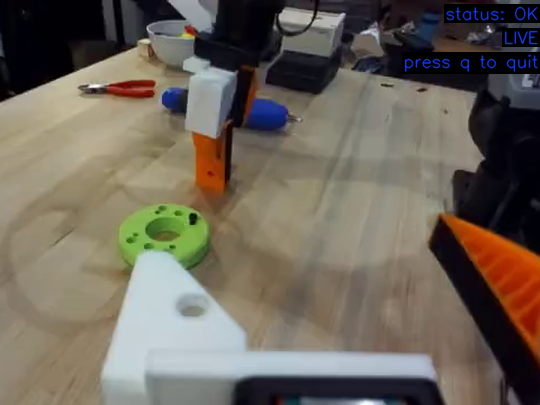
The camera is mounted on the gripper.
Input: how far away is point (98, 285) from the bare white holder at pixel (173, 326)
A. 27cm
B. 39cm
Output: A.
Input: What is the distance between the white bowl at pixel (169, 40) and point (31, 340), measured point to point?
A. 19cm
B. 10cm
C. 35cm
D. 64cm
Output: D.
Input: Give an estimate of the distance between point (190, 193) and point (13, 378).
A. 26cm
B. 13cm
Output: A.
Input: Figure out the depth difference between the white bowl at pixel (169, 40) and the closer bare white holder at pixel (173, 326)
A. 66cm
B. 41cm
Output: A.
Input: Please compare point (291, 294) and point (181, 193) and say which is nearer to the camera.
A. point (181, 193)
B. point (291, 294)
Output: B.
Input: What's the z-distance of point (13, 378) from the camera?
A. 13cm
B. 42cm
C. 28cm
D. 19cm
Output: C.
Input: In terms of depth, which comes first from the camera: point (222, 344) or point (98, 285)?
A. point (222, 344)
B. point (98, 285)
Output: A.
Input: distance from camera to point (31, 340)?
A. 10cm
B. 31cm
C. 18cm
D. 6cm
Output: B.
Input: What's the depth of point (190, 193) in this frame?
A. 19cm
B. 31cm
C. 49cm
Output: C.
